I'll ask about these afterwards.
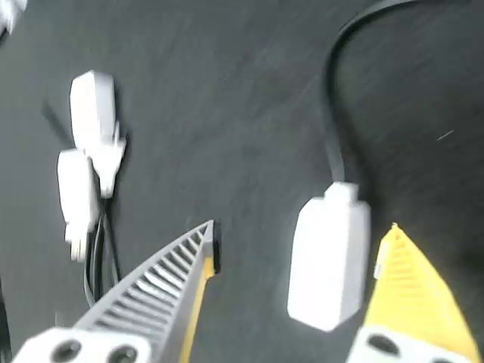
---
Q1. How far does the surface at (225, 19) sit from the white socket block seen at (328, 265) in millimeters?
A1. About 158 millimetres apart.

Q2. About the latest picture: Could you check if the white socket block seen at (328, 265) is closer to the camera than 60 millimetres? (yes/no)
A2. No

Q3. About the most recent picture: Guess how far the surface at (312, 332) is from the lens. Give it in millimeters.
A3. The camera is 168 millimetres from the surface at (312, 332).

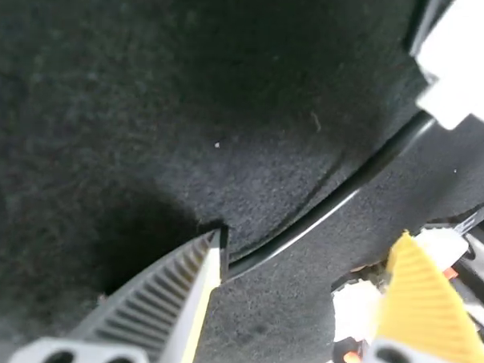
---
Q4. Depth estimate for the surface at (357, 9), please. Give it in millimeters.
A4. The depth is 100 millimetres.

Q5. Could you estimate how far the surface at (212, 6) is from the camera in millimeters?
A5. That's 80 millimetres.

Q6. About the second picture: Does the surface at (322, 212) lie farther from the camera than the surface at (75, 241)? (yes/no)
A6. Yes

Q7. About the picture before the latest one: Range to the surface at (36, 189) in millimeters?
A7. Roughly 362 millimetres.

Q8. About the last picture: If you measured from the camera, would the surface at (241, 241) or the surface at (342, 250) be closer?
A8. The surface at (241, 241), it seems.

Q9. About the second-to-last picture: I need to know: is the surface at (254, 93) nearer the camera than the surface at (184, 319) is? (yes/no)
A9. No

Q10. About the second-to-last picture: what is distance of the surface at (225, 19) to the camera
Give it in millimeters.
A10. The surface at (225, 19) sits about 212 millimetres away.

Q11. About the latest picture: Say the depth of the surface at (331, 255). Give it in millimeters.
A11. It's 197 millimetres away.

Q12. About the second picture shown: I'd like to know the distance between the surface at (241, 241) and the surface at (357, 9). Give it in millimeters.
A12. Estimated: 93 millimetres.

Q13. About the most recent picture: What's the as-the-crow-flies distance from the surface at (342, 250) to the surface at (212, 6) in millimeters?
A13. ~154 millimetres

